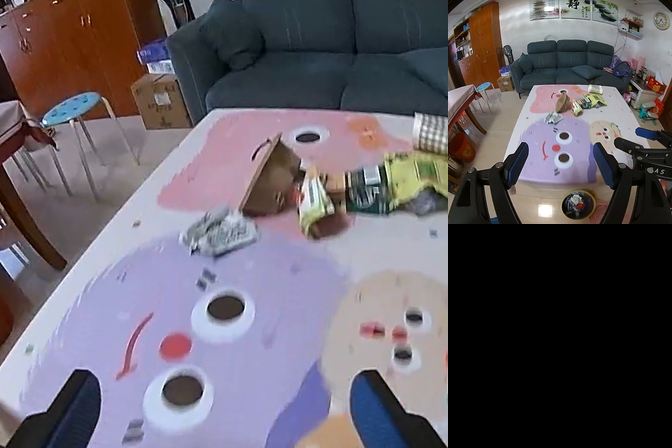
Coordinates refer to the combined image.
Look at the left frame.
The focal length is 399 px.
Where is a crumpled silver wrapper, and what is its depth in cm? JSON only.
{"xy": [221, 230], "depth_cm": 50.0}
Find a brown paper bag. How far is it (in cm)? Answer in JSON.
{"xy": [273, 185], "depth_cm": 45.9}
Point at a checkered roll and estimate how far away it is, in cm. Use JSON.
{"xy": [440, 132], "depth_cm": 49.5}
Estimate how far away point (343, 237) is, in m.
0.449
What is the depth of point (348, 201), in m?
0.468
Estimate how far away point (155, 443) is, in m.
0.323
